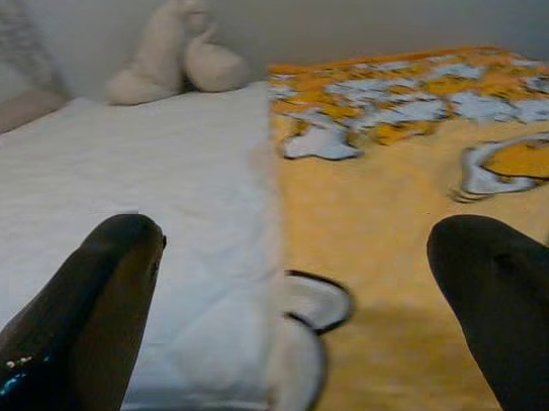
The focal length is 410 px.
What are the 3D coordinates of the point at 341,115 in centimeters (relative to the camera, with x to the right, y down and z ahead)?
(13.3, -18.0, 83.5)

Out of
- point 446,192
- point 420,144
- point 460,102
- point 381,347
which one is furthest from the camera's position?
point 460,102

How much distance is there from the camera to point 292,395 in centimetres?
32.6

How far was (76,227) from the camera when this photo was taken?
544 mm

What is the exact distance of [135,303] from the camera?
0.084 metres

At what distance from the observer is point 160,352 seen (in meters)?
0.372

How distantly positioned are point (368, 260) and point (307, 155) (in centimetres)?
20.7

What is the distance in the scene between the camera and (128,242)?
0.083 m

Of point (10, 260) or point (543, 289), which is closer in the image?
point (543, 289)

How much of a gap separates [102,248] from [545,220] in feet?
1.449

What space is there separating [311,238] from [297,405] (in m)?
0.147

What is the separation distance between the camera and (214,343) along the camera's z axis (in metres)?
0.372

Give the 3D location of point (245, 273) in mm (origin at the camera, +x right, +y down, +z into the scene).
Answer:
(-30, 69, 424)

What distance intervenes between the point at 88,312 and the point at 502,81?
1.074m

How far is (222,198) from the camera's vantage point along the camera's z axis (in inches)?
22.75

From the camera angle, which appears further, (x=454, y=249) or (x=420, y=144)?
(x=420, y=144)

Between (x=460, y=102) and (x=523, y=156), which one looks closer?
(x=523, y=156)

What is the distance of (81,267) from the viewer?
7.2 centimetres

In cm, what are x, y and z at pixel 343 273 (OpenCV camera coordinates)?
(5.9, 5.9, 36.4)

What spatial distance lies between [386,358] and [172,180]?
1.466 feet

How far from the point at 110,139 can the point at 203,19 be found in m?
0.585

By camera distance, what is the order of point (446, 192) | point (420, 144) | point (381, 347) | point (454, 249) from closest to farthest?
point (454, 249)
point (381, 347)
point (446, 192)
point (420, 144)

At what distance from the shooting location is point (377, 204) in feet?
1.474
